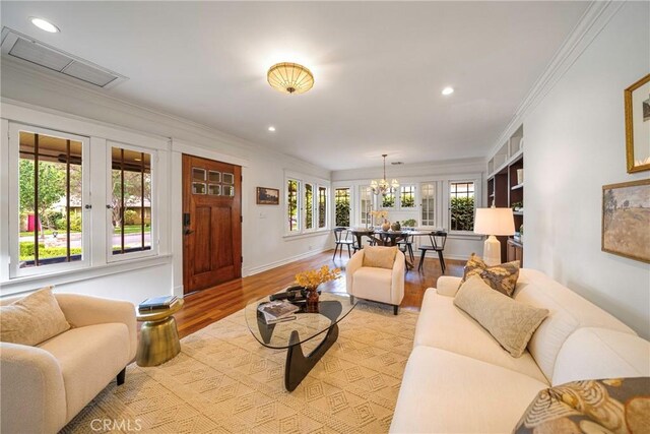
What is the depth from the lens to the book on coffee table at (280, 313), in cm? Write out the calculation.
Opposite edges: (261, 314), (298, 307)
True size across the view: about 32.1 cm
Apparent size = sqrt((298 - 261)^2 + (314 - 307)^2) = 38 px
Focal length: about 240 px
Distance = focal length * true size / apparent size = 240 * 32.1 / 38 = 202.7 cm
